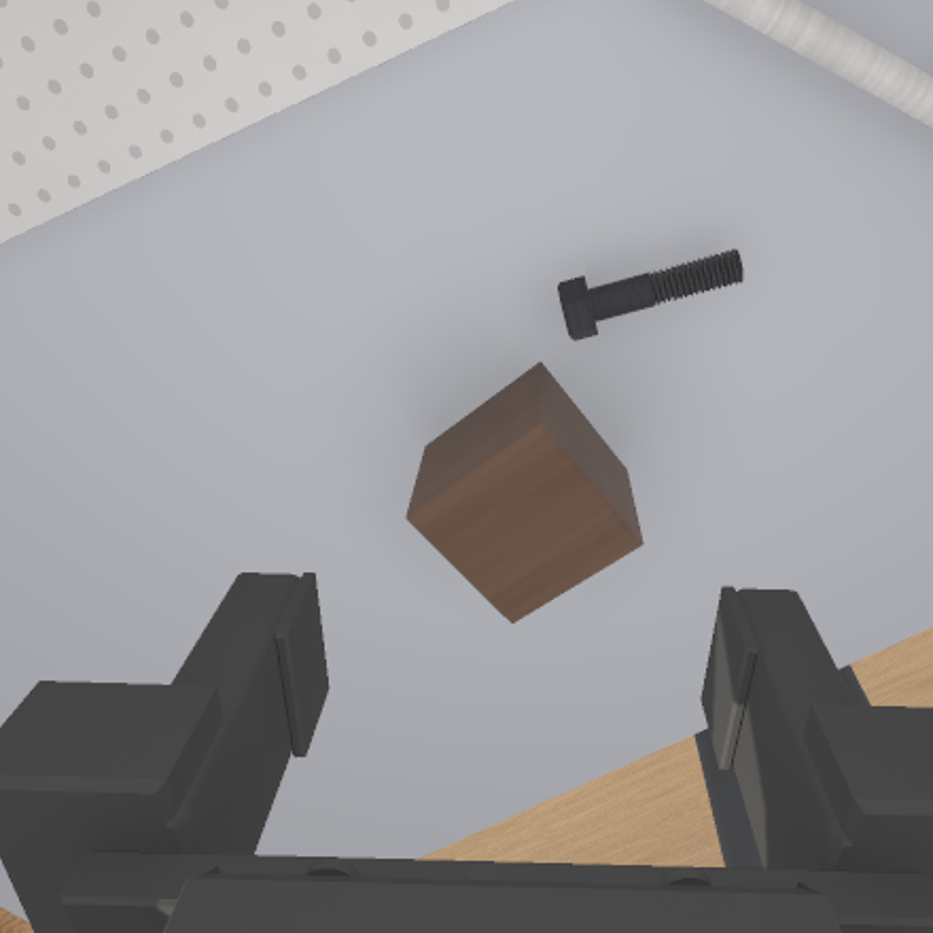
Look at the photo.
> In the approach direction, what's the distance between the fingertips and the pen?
78 mm
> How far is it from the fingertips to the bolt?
91 mm
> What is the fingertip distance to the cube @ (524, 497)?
51 mm
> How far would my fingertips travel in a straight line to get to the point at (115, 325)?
137 mm
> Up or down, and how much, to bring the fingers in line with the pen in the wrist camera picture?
81 mm up
